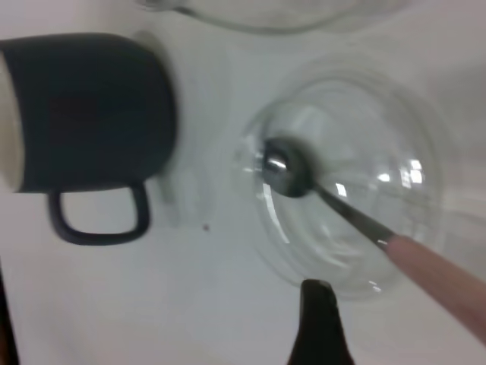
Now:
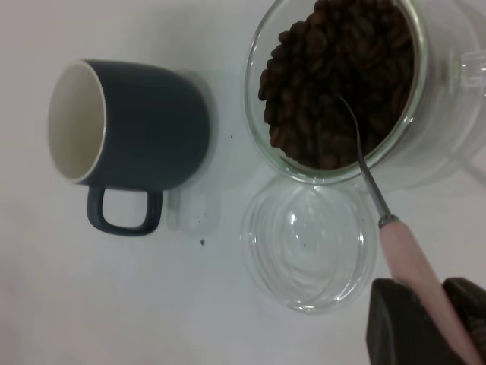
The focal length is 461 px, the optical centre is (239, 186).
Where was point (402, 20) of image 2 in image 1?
out of view
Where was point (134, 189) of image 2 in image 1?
[103, 187]
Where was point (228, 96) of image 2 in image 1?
[180, 37]
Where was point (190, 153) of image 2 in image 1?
[153, 120]
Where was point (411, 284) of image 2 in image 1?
on the gripper
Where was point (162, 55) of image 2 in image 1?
[114, 34]
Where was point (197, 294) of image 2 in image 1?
[220, 295]
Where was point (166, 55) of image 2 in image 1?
[118, 32]
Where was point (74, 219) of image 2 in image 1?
[96, 258]
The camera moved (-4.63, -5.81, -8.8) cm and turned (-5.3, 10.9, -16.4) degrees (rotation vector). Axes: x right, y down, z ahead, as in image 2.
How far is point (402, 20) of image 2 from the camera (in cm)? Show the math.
Same point in image 1: out of view, so can't triangulate
Depth ≈ 17.7 cm
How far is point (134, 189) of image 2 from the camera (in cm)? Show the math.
Same point in image 1: (103, 187)
Lens distortion: small
Corrected for the turn = (103, 187) rotated by (5.3, -10.9, 16.4) degrees = (13, 88)
Shift in x = 13 − 134 = -121 px
Pixels from centre = 13 − 239 = -226 px
Depth = (focal length × move right − pixels from centre × move ahead) ÷ shift = (461 × (-4.63) − (-226) × (-8.8)) ÷ (-121) = (-2134.43 − 1988.8) ÷ (-121) = -4123.23 ÷ (-121) = 34.1 cm
